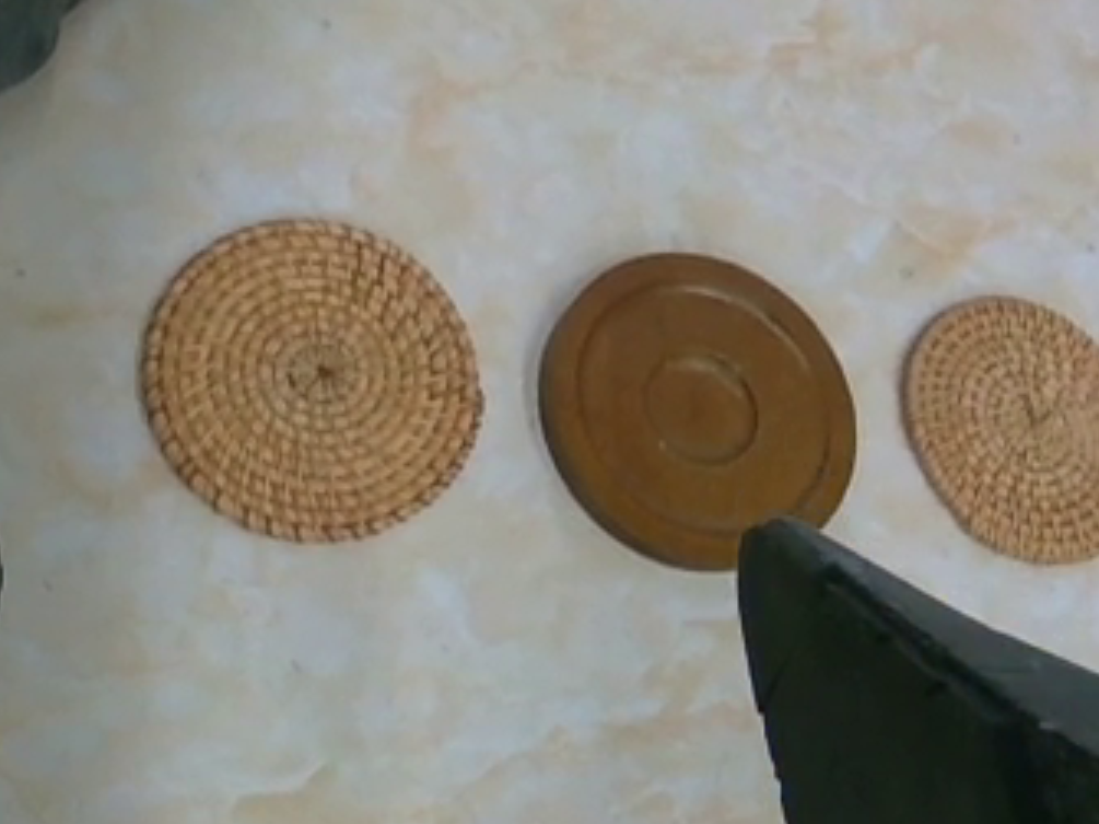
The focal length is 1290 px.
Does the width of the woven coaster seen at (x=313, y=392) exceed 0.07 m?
Yes.
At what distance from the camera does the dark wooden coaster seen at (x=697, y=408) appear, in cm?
Somewhere near 42.6 cm.
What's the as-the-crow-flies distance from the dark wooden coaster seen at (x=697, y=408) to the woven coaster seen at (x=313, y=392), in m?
It comes to 0.129 m.
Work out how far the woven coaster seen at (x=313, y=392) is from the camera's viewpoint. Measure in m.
That's 0.401 m.
